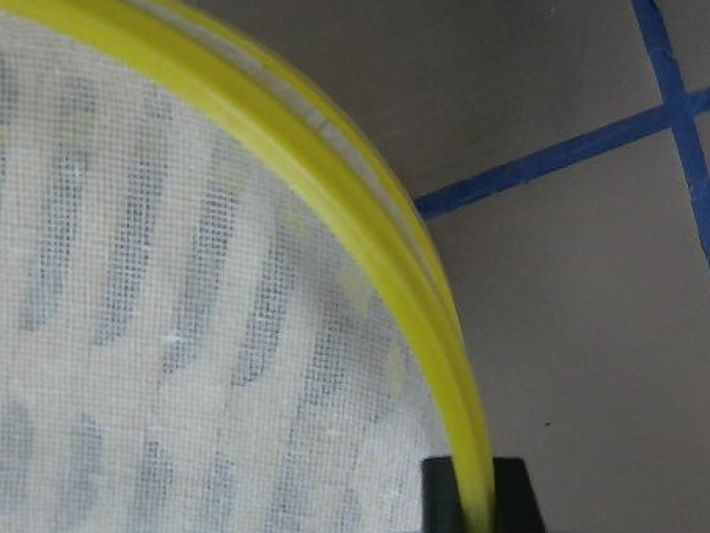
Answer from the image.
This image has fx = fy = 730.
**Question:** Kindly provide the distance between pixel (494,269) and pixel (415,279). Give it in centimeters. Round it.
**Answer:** 18

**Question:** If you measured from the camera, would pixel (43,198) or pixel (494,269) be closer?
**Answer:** pixel (43,198)

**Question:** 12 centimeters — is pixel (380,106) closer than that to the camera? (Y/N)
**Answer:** N

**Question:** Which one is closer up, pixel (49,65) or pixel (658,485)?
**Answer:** pixel (49,65)

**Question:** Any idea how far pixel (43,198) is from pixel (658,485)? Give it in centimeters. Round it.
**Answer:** 28

